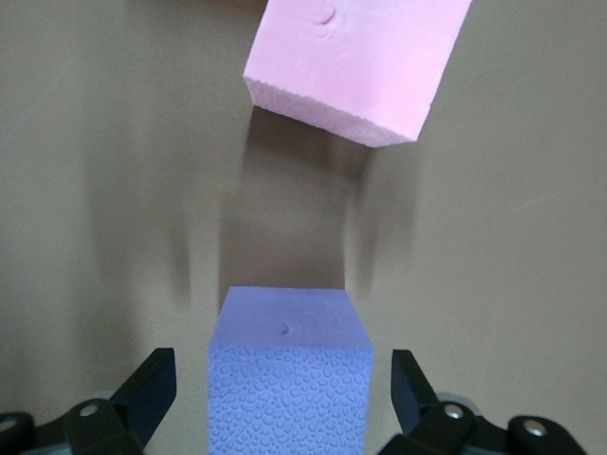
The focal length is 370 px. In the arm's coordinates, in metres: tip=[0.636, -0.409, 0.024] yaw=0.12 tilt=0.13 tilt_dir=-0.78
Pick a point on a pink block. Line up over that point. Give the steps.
Pink block: at (353, 68)
Going straight down, the gripper lands at: (283, 370)
Gap right in the picture ≈ 0.026 m
Gap up in the picture ≈ 0.120 m
Picture right, in the arm's axes = (cos(yaw), sin(yaw)) = (cos(0.12), sin(0.12)) = (0.993, 0.120)
Picture up, in the arm's axes = (-sin(yaw), cos(yaw)) = (-0.120, 0.993)
Move = gap right × picture right + gap up × picture up = 0.026 × (0.993, 0.120) + 0.120 × (-0.120, 0.993) = (0.011, 0.122) m
New position = tip + move = (0.636, -0.409) + (0.011, 0.122) = (0.647, -0.287) m
Length of the move = √(0.011² + 0.122²) = 0.122 m
Lined up already (within 0.02 m)? 0.122 ≥ 0.02, so no
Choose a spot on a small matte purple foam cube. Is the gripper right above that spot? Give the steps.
Small matte purple foam cube: at (291, 350)
Going straight down, the gripper lands at: (283, 370)
Gap right in the picture ≈ 0.003 m
Gap up in the picture ≈ 0.025 m
Picture right, in the arm's axes = (cos(yaw), sin(yaw)) = (cos(0.12), sin(0.12)) = (0.993, 0.120)
Picture up, in the arm's axes = (-sin(yaw), cos(yaw)) = (-0.120, 0.993)
Move = gap right × picture right + gap up × picture up = 0.003 × (0.993, 0.120) + 0.025 × (-0.120, 0.993) = (0.000, 0.025) m
New position = tip + move = (0.636, -0.409) + (0.000, 0.025) = (0.636, -0.384) m
Length of the move = √(0.000² + 0.025²) = 0.025 m
Lined up (within 0.02 m)? 0.025 ≥ 0.02, so no
